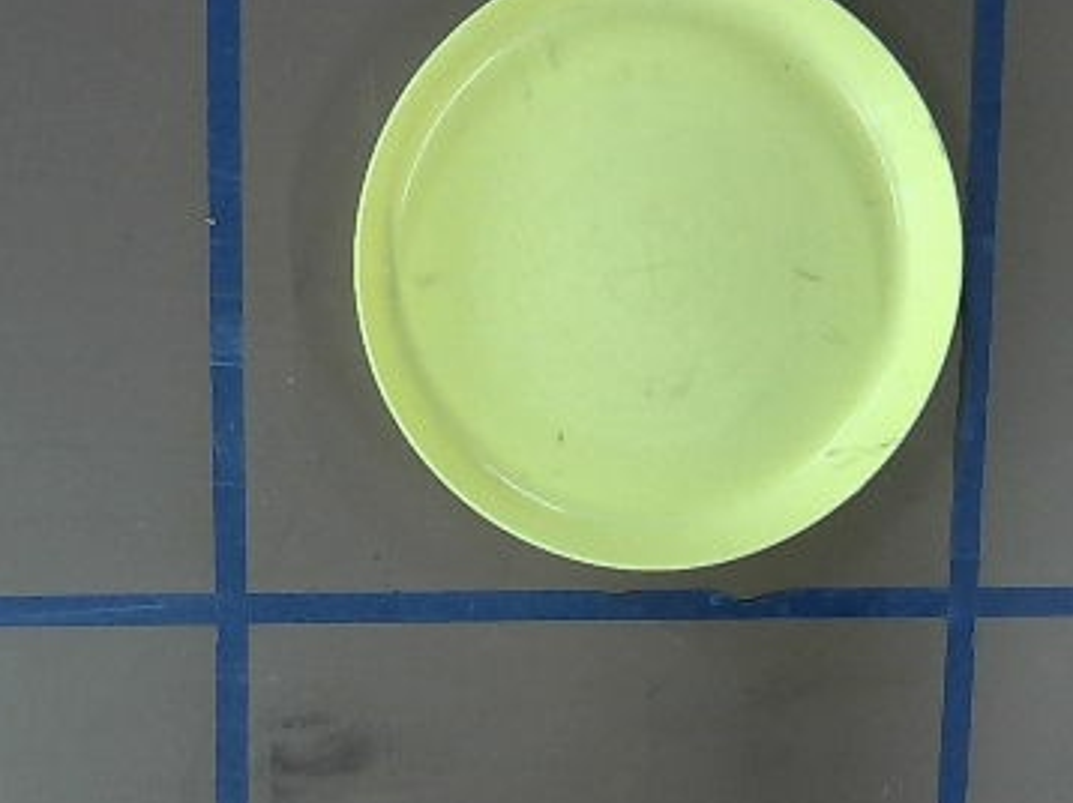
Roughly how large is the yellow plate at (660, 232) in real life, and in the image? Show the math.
Physical size ≈ 18.8 cm
Edges: (439, 475), (876, 39)
Size in pixels = √((876 - 439)² + (475 - 39)²) = 617 px
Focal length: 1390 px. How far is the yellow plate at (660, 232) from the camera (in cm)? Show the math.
Depth = focal length × physical size / size in pixels = 1390 × 18.8 / 617 = 42.4 cm
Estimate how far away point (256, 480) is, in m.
0.435
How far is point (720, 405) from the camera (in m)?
0.440
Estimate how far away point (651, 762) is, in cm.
45.7
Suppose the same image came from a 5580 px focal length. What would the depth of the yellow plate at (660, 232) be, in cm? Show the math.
Depth = focal length × physical size / size in pixels = 5580 × 18.8 / 617 = 170.0 cm
